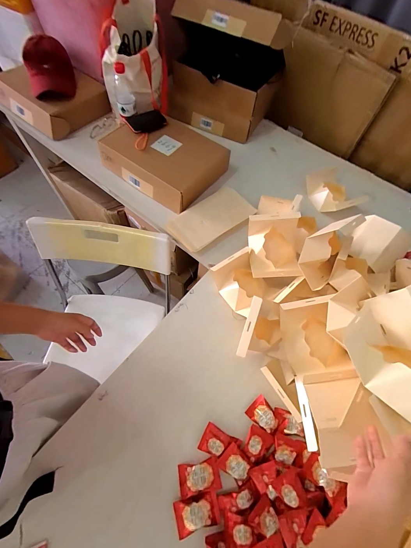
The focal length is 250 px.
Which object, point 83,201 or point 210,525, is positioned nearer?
point 210,525

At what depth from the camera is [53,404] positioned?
0.509 m

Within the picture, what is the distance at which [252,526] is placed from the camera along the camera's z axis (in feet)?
1.427

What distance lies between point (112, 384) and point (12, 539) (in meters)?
0.278

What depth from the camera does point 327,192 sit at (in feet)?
2.655

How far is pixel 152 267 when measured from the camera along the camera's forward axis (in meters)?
0.780

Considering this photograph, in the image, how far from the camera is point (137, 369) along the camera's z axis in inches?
23.05

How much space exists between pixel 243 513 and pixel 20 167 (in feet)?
6.735

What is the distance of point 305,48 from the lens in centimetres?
92.9

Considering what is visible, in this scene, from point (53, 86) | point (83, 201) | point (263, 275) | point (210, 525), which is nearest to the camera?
point (210, 525)

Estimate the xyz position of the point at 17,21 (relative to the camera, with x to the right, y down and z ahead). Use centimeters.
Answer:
(-67.9, -91.2, 90.2)

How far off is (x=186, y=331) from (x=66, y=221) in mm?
469

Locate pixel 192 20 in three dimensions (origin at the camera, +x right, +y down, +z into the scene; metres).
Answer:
(-0.039, -0.788, 0.777)

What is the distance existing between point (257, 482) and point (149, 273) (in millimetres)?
1037

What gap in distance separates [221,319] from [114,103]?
88.1cm

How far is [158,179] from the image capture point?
29.44 inches

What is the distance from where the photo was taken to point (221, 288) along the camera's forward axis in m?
0.673

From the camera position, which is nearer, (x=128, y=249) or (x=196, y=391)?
(x=196, y=391)

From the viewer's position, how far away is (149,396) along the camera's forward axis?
0.565 meters

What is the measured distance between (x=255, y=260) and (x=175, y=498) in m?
0.539

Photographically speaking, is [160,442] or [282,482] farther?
[160,442]

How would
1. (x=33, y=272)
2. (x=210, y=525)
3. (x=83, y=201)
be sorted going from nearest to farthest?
(x=210, y=525) < (x=83, y=201) < (x=33, y=272)

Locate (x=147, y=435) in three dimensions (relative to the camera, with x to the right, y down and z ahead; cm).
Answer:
(-12.3, 34.2, 52.8)
